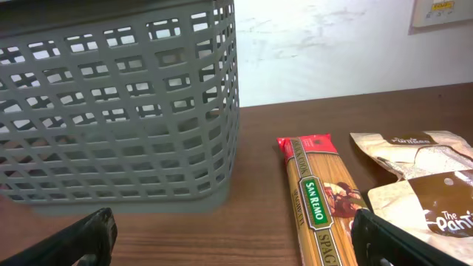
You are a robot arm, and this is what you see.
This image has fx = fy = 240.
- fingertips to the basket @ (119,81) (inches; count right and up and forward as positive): -4.1, +0.9, +5.5
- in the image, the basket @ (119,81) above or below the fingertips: above
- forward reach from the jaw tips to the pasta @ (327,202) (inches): 5.6
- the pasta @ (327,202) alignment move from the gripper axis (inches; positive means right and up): +4.1, -4.4
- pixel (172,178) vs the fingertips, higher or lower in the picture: higher
